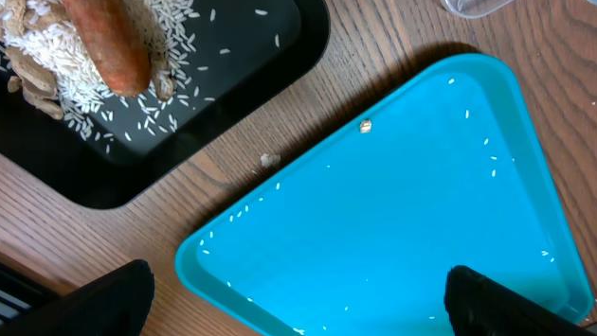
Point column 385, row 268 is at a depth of 0.304 m.
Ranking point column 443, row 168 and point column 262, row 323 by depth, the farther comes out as point column 262, row 323.
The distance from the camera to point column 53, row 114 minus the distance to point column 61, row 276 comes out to -0.076 m.
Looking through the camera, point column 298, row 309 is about 0.325 m away.
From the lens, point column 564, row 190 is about 0.282 m away.
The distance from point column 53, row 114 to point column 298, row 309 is 0.274 m.
